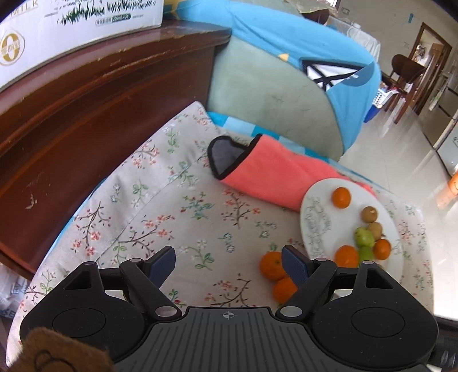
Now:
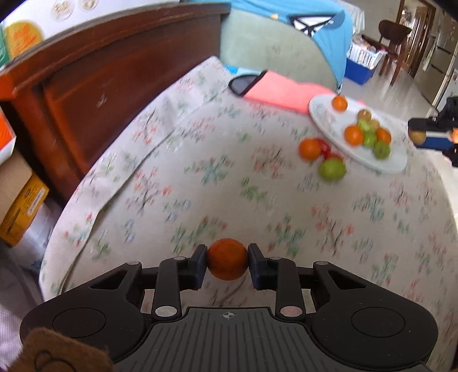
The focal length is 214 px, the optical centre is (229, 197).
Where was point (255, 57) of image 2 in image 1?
[250, 106]
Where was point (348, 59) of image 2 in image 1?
hidden
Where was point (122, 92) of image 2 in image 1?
[57, 184]
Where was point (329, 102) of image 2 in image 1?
[329, 195]
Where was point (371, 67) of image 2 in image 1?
[379, 106]
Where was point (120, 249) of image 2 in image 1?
hidden
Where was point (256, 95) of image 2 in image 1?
[237, 181]
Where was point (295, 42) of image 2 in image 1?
[303, 94]
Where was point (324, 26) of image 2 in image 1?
[345, 80]
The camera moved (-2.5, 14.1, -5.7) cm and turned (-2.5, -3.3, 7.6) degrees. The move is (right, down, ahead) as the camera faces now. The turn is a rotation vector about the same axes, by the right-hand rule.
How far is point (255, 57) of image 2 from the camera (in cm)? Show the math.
Match in image 1: (250, 106)
Lens distortion: too large to triangulate
Depth by eye: about 45.5 cm
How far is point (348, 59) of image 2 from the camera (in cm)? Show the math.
Match in image 1: hidden, so can't triangulate
Depth by eye: about 131.2 cm
